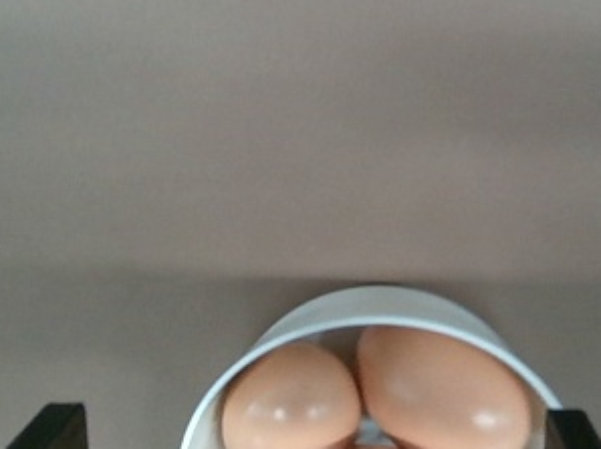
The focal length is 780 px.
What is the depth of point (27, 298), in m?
0.26
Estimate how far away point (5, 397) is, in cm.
26.9
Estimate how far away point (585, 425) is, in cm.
13.8
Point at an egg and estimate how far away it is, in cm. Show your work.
Pixel: (442, 399)
Edges: (405, 447), (472, 346)
Apparent span = sqrt((472 - 405)**2 + (447 - 346)**2) = 121 px
Physical span ~ 3.3 cm
Distance = focal length * physical span / apparent span = 780 * 3.3 / 121 = 21.3 cm
